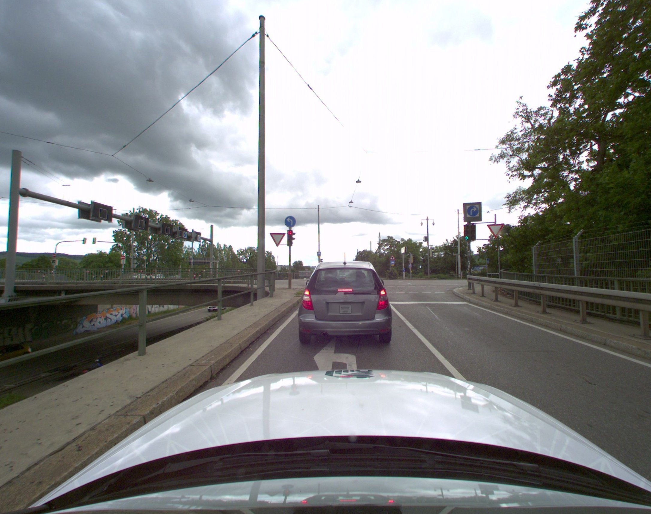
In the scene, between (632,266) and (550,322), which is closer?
(550,322)

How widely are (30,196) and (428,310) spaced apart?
2386 centimetres

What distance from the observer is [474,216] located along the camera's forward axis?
48.5ft

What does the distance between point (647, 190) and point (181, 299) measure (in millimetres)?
22582

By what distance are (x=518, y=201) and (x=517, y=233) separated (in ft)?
23.7

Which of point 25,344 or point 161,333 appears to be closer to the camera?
point 25,344

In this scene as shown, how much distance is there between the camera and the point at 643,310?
4.87m

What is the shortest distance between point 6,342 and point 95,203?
20.5 meters

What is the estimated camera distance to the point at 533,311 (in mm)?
7633

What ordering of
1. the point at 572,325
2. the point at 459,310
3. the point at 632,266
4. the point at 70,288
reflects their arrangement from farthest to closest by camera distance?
the point at 70,288
the point at 632,266
the point at 459,310
the point at 572,325

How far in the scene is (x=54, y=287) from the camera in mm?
18057

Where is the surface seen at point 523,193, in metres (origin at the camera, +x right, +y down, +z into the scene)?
(13.29, -4.20, 18.46)

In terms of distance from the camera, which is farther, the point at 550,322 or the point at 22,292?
the point at 22,292

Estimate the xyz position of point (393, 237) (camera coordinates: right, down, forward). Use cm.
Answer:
(1796, -490, 7449)

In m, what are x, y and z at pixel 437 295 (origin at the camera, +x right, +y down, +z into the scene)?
(5.46, 1.82, 13.61)

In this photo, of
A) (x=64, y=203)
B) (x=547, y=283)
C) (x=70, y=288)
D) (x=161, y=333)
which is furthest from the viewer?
(x=161, y=333)

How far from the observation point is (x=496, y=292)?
12.6 metres

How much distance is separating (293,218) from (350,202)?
60.6 feet

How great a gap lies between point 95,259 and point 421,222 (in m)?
65.3

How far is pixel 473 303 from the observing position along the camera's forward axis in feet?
34.3

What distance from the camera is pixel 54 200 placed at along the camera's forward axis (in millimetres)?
20312

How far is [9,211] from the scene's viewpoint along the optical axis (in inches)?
708

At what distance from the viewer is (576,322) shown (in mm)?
6052
